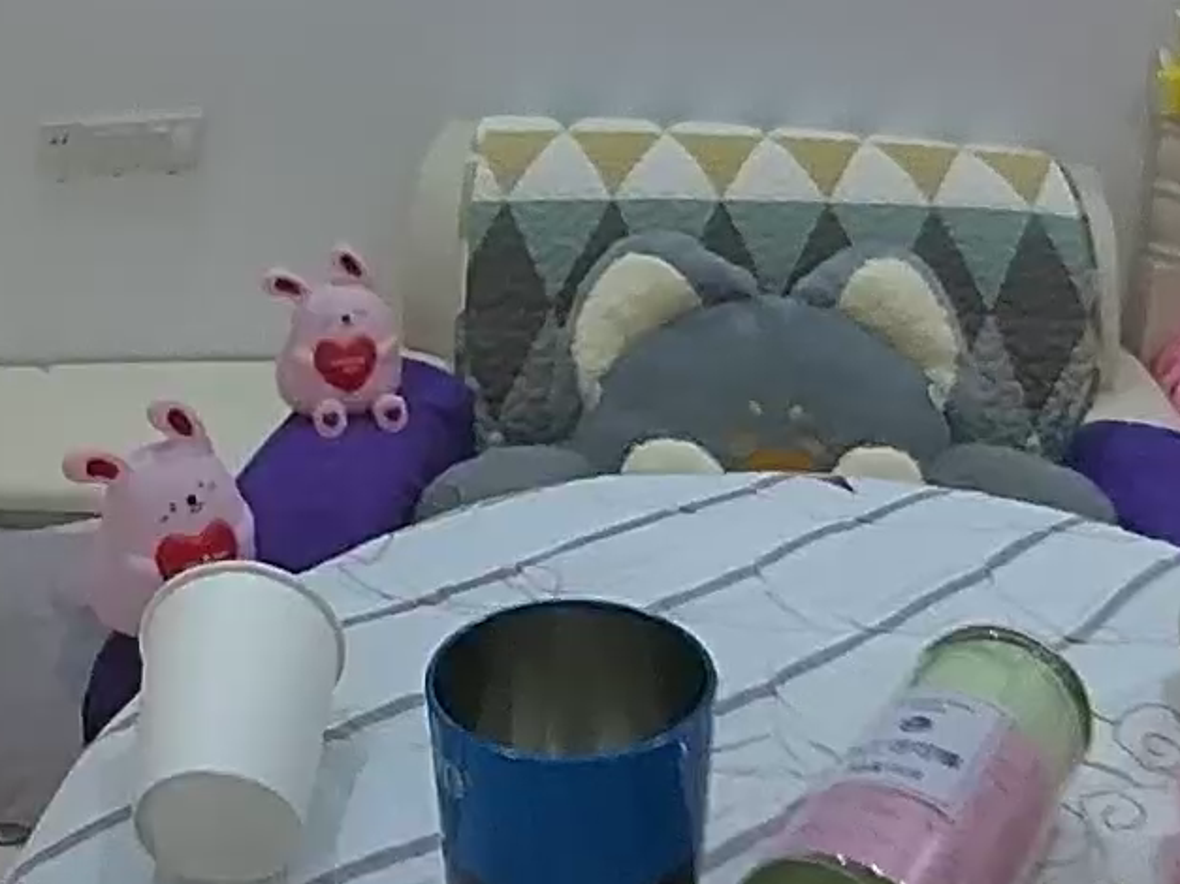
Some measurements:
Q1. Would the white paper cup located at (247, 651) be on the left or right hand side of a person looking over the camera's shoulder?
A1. left

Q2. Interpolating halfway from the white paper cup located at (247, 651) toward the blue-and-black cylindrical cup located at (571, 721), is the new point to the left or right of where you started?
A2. right

